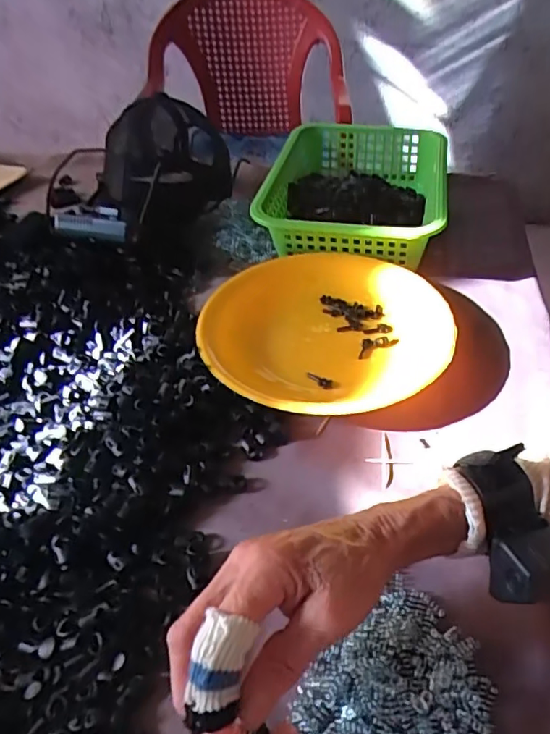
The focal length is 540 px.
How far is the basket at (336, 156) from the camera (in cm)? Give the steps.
Opposite edges: (250, 205), (448, 205)
Actual size ≈ 25.9 cm
Size in pixels = 448 - 250 = 198 px
Depth = focal length × actual size / size in pixels = 540 × 25.9 / 198 = 70.6 cm
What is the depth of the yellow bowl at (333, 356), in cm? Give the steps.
Opposite edges: (195, 333), (457, 333)
Actual size ≈ 26.3 cm
Size in pixels = 457 - 195 = 262 px
Depth = focal length × actual size / size in pixels = 540 × 26.3 / 262 = 54.2 cm
